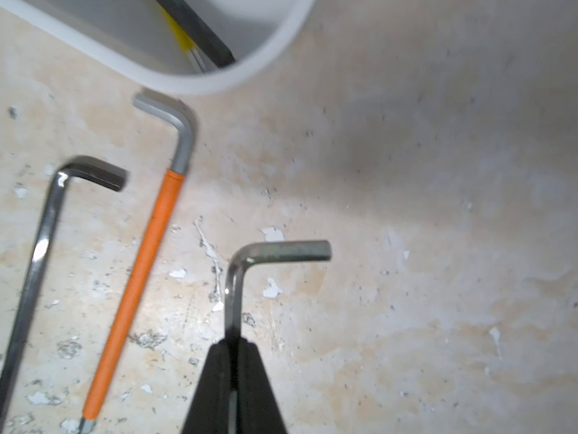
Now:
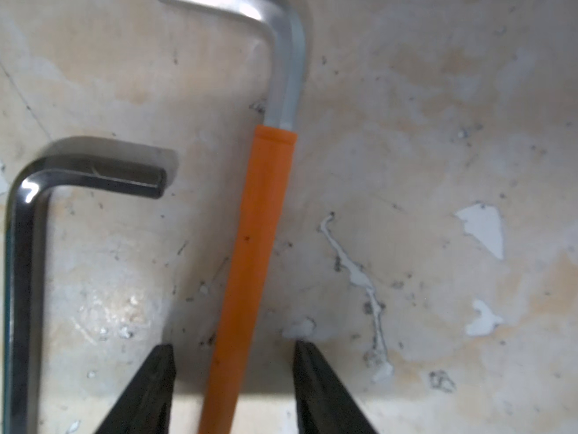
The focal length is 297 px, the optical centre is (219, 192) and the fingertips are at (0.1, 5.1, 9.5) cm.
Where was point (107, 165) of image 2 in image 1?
[99, 171]
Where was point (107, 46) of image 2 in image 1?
[110, 120]
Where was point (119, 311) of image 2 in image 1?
[91, 244]
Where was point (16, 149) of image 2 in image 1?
[59, 156]
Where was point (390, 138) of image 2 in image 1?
[232, 186]
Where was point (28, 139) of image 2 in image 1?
[66, 152]
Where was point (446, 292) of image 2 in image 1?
[254, 270]
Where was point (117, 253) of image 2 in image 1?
[95, 214]
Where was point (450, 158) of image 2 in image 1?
[260, 202]
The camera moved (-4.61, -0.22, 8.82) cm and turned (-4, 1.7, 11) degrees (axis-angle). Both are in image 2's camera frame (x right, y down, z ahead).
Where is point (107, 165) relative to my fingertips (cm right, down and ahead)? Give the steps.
In image 1: (99, 171)
Lens distortion: small
Without the rotation = (99, 171) rotated by (4, -1.7, -11) degrees = (84, 174)
Disparity in x = 84 - 107 = -23 px
Pixels from centre = 84 - 219 = -135 px
Depth = (focal length · move right - pixels from centre · move ahead) / disparity = (297 · (-4.61) - (-135) · 8.82) / (-23) = (-1369.17 - (-1190.7)) / (-23) = -178.47 / (-23) = 7.8 cm
Right of the camera = (x - centre x) · depth / focal length = (107 - 219) · 7.8 / 297 = -2.9 cm
Down from the camera = (y - centre y) · depth / focal length = (165 - 192) · 7.8 / 297 = -0.7 cm
From the fingertips = (right, down, depth) - fingertips = (-2.9, -0.7, 7.8) - (0.1, 5.1, 9.5) = (-3.0, -5.8, -1.7) cm
Would closing now pinch that exact spot? no
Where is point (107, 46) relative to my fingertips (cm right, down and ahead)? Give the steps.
In image 1: (110, 120)
Lens distortion: small
Without the rotation = (110, 120) rotated by (4, -1.7, -11) degrees = (84, 121)
Disparity in y = 121 - 46 = 75 px
Pixels from centre = 121 - 192 = -71 px
Depth = (focal length · move down - pixels from centre · move ahead) / disparity = (297 · (-0.22) - (-71) · 8.82) / 75 = (-65.34 - (-626.22)) / 75 = 560.88 / 75 = 7.5 cm
Right of the camera ≈ -2.8 cm
Down from the camera ≈ -3.4 cm
From the fingertips = (right, down, depth) - fingertips = (-2.8, -3.4, 7.5) - (0.1, 5.1, 9.5) = (-2.9, -8.5, -2.0) cm
Would closing now pinch that exact spot? no
